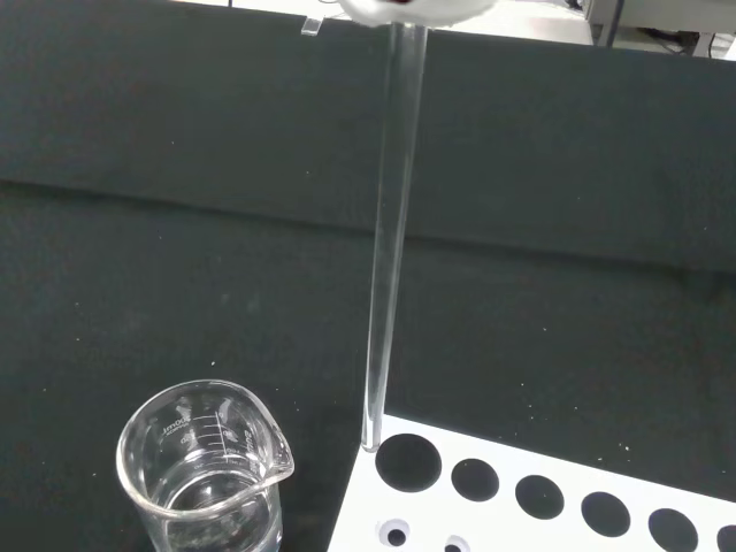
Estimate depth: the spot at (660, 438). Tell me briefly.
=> Estimated at 43.8 cm.
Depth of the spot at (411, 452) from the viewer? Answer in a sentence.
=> The camera is 32.4 cm from the spot at (411, 452).
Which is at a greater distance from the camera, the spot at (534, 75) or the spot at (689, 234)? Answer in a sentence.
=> The spot at (534, 75) is deeper.
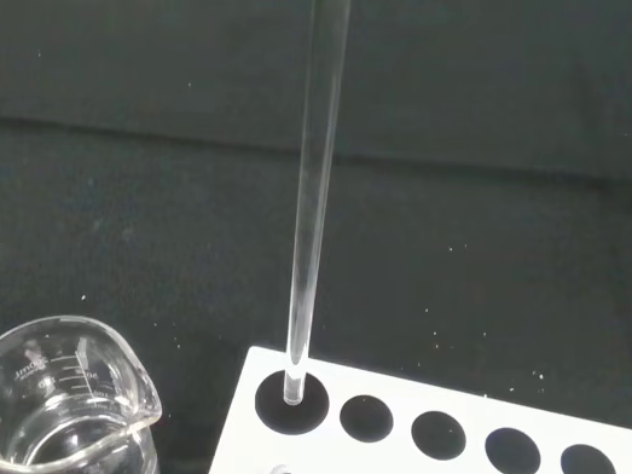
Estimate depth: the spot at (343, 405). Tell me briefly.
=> Estimated at 30.2 cm.
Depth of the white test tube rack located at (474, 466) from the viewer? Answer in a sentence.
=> The camera is 28.8 cm from the white test tube rack located at (474, 466).
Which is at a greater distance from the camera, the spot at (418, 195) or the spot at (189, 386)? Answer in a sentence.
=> The spot at (418, 195) is deeper.
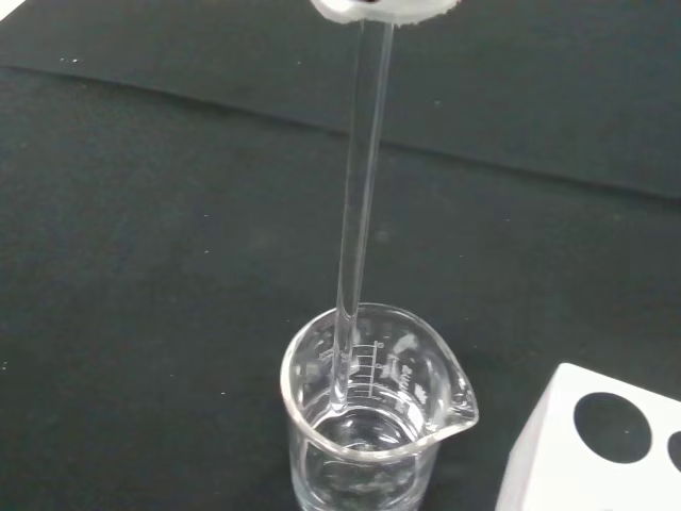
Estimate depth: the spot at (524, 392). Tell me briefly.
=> Estimated at 35.7 cm.
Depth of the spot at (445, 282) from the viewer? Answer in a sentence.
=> The camera is 40.4 cm from the spot at (445, 282).
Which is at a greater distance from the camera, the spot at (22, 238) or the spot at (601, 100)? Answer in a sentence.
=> The spot at (601, 100) is deeper.
